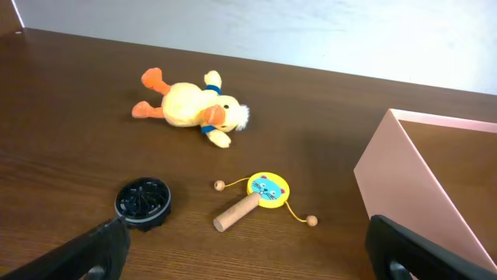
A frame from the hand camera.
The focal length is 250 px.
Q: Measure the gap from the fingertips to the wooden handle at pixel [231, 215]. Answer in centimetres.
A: 16.1 cm
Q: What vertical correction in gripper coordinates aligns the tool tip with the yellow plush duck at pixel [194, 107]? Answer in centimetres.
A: Down: 3.7 cm
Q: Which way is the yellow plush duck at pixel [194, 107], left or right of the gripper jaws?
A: Left
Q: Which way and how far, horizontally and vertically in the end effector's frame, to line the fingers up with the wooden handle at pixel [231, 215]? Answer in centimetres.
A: Left: 1.7 cm, then down: 10.5 cm
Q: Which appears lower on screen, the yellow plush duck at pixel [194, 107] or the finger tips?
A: The finger tips
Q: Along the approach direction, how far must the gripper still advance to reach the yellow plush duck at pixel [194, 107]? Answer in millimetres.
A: 251 mm
